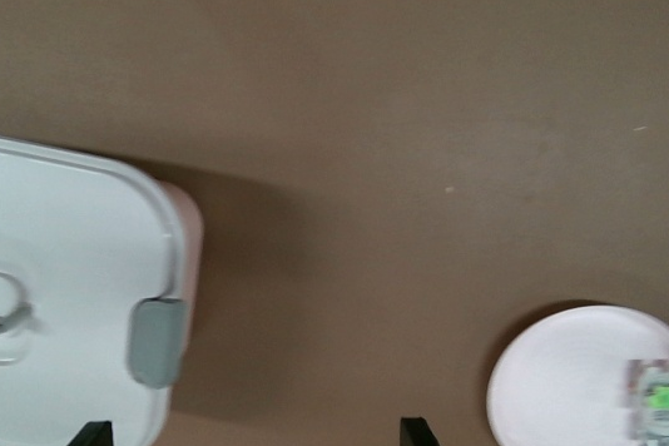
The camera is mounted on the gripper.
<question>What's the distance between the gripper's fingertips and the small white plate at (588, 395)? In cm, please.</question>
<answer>43.0</answer>
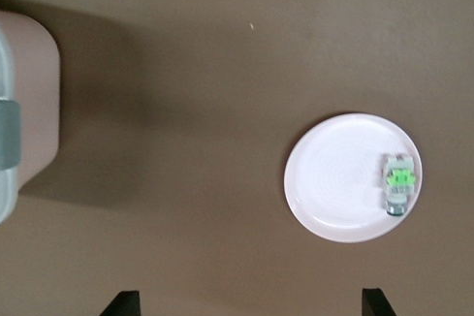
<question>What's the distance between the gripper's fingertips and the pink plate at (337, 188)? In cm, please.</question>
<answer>36.8</answer>
